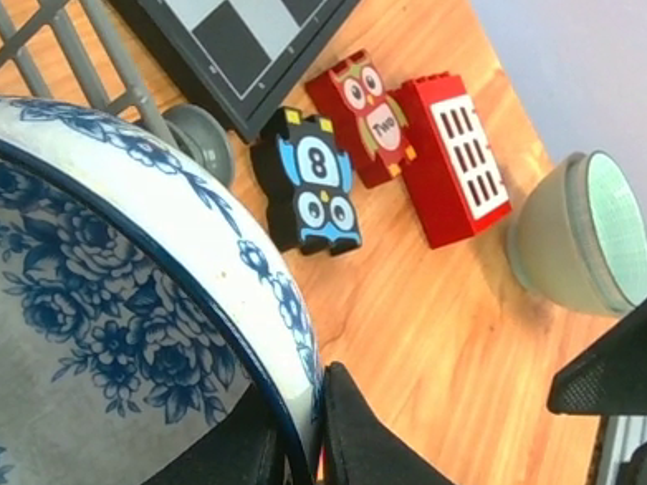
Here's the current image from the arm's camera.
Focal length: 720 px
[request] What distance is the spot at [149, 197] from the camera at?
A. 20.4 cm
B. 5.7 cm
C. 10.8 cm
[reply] C
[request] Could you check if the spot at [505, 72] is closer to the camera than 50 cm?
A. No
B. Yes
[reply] A
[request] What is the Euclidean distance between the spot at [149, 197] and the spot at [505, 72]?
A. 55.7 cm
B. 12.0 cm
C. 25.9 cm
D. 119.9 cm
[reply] A
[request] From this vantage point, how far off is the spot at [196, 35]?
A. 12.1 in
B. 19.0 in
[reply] A
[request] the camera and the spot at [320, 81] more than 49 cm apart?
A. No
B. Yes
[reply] A
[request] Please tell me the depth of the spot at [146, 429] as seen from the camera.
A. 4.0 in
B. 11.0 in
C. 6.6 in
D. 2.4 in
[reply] C
